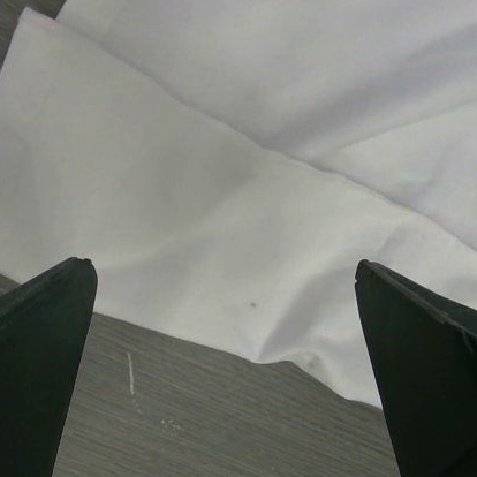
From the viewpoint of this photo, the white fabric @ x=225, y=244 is 23.4 centimetres away.
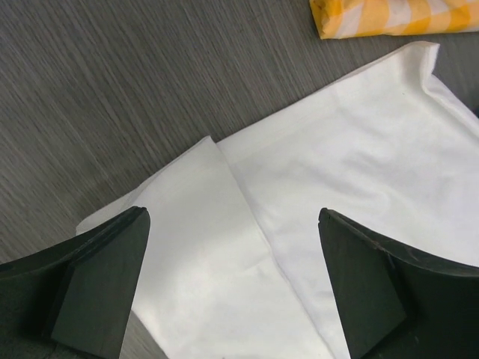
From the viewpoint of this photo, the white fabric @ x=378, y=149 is 28.1 centimetres away.
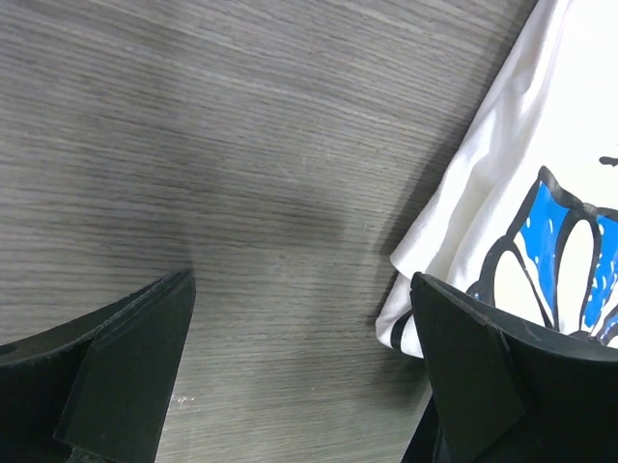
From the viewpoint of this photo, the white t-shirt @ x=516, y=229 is 16.7 centimetres away.
